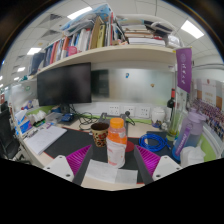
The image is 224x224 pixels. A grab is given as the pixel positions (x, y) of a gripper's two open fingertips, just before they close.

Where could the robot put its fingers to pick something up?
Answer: [[105, 126], [128, 136]]

